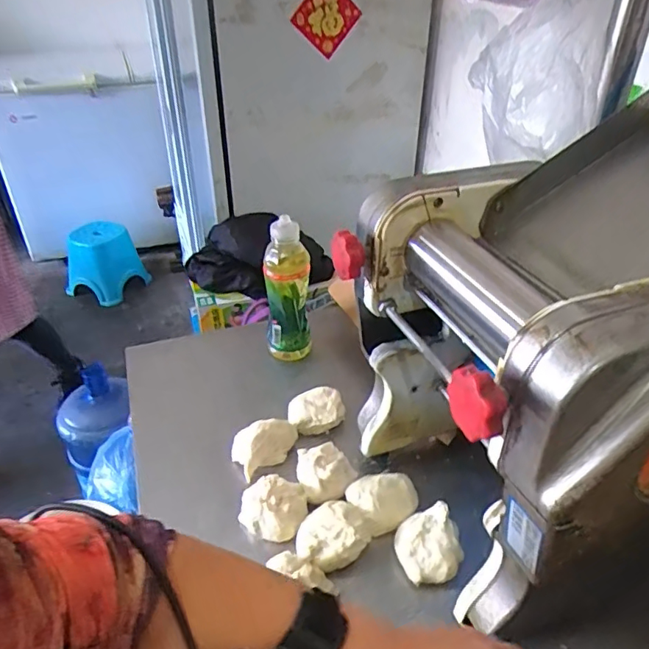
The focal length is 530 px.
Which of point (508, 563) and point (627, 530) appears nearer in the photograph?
point (627, 530)

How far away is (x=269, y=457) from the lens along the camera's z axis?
67.3 centimetres

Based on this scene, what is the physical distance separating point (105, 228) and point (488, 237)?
203.8 centimetres

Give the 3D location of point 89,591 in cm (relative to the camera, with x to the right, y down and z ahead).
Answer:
(-12.5, 14.2, 28.4)

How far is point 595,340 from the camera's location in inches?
11.93

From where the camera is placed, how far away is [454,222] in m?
0.502

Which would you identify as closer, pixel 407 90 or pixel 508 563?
pixel 508 563

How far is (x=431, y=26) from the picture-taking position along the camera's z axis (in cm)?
132.8

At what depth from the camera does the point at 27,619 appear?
0.808ft

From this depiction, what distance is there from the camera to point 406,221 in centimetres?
48.3

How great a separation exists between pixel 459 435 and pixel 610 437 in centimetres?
38.9

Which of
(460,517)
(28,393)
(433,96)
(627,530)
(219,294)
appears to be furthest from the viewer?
(28,393)

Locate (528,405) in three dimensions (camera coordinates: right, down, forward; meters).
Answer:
(0.125, 0.049, 0.327)

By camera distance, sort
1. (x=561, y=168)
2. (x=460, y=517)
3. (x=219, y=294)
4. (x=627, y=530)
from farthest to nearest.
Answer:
(x=219, y=294), (x=460, y=517), (x=561, y=168), (x=627, y=530)

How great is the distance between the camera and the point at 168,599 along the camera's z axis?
32.2 centimetres

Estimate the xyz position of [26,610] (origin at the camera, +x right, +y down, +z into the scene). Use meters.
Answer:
(-0.138, 0.132, 0.247)

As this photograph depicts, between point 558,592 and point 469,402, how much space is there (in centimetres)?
23.4

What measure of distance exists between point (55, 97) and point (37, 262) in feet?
3.107

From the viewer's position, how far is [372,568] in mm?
566

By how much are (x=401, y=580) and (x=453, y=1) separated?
1.310 metres

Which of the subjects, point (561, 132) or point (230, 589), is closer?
point (230, 589)

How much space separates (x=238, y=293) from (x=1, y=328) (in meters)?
0.614

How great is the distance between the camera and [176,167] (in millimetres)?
2517
